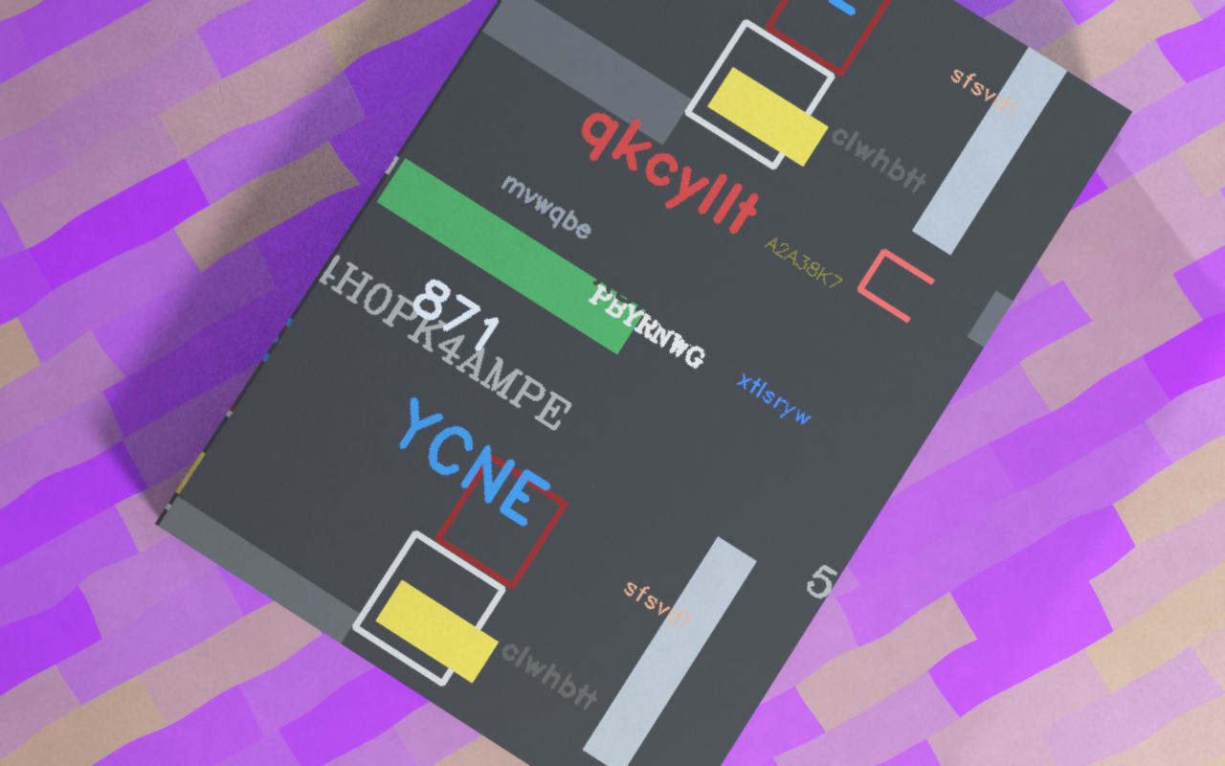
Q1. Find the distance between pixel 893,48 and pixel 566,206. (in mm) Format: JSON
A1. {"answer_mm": 74}

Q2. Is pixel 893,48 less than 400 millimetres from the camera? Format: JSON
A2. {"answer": false}

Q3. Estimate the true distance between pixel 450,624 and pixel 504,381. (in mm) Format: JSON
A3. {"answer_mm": 50}

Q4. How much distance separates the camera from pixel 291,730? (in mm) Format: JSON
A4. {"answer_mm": 642}

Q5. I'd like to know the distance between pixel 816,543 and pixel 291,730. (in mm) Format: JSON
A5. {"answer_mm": 114}

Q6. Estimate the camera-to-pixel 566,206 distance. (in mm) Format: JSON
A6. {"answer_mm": 633}

